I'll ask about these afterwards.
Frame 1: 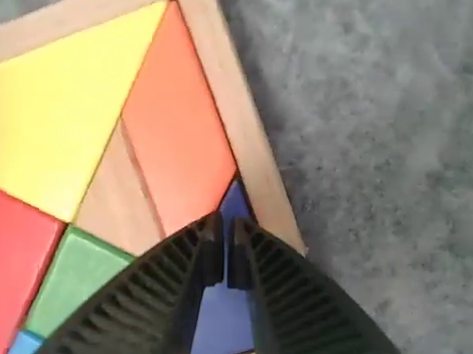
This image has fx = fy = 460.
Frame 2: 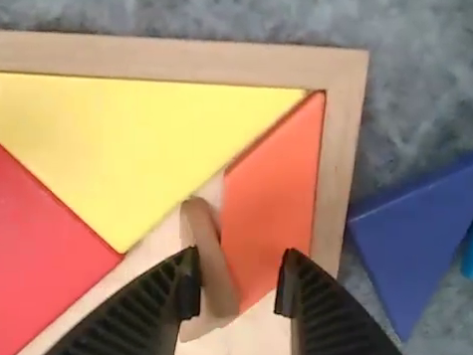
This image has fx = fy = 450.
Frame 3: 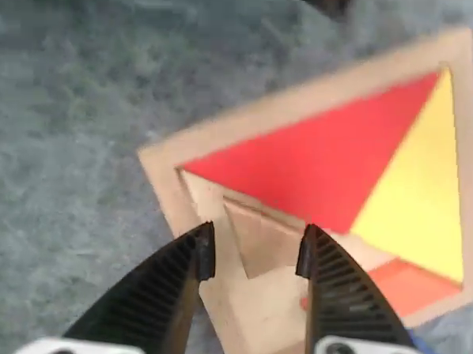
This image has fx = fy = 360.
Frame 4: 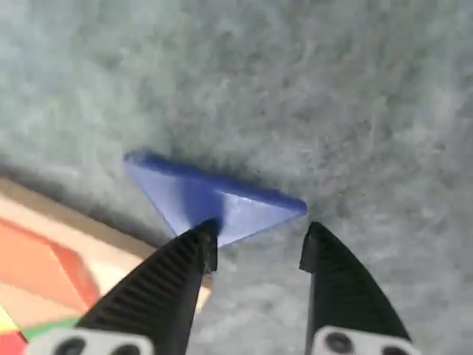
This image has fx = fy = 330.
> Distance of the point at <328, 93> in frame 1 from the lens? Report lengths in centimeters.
13.0 cm.
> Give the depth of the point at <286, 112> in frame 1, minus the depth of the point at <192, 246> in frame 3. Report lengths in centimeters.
2.1 cm.
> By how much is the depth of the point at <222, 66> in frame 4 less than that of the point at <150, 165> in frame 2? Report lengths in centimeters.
2.1 cm.
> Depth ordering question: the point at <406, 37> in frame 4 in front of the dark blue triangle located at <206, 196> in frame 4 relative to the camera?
Yes.
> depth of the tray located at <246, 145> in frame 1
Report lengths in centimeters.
12.4 cm.
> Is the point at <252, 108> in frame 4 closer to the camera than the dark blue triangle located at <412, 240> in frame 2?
Yes.
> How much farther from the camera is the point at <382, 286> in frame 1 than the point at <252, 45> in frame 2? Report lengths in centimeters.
2.2 cm.
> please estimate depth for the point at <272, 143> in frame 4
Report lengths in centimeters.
11.4 cm.
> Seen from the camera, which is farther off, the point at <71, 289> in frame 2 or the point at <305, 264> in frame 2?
The point at <71, 289> in frame 2.
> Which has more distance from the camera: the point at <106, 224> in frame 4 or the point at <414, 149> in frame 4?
The point at <106, 224> in frame 4.
